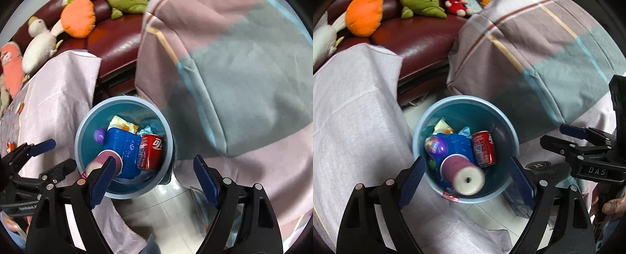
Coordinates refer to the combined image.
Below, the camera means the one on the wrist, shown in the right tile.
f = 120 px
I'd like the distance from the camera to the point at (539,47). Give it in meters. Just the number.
0.194
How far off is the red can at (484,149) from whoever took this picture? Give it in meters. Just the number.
0.306
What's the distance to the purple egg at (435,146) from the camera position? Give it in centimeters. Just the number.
24.3
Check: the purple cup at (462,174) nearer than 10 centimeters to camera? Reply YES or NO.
NO
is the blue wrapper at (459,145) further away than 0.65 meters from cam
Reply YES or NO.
NO
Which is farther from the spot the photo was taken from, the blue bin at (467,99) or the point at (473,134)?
point at (473,134)
